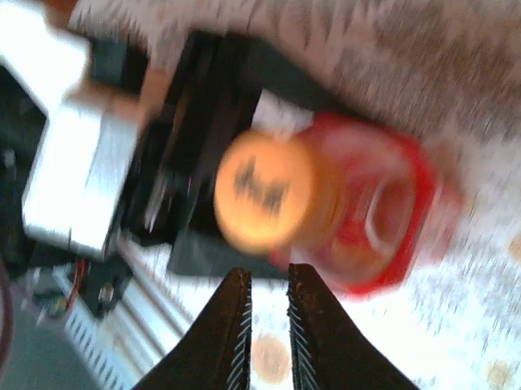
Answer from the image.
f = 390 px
Determine whether the orange cap is narrower than 0.02 m.
A. Yes B. No
-> B. No
which of the orange cap and the bottle does the camera see from farther away
A. the orange cap B. the bottle
-> B. the bottle
